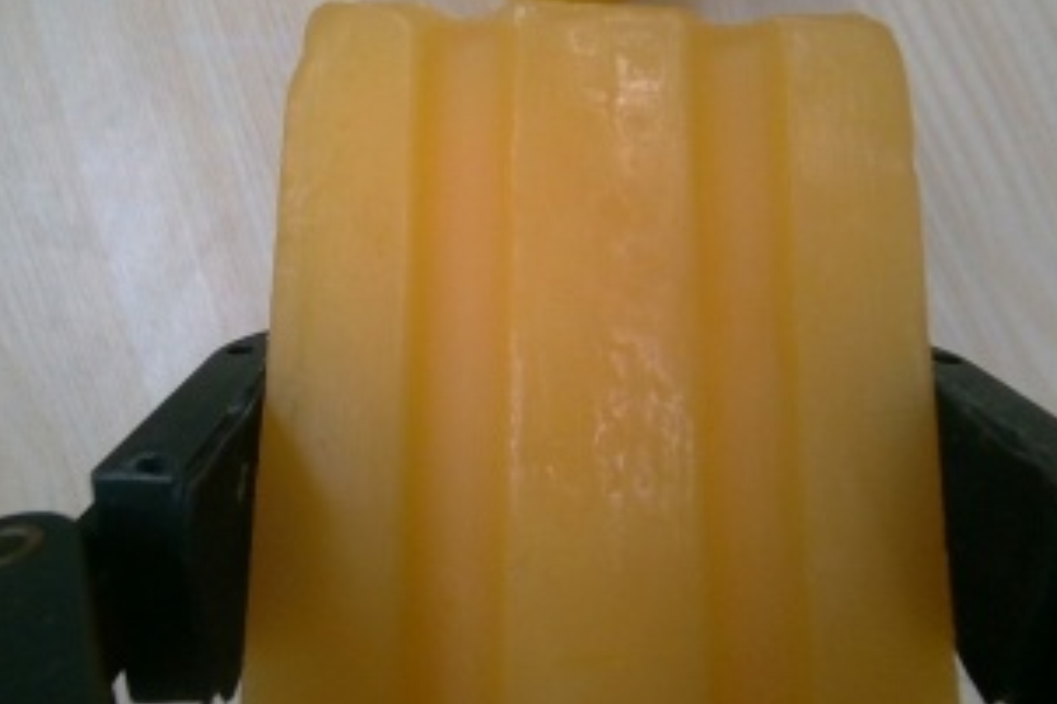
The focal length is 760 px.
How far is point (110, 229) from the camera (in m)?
0.172
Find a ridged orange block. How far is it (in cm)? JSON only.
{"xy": [600, 506], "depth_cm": 7.3}
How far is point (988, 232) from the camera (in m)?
0.177
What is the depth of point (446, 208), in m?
0.080
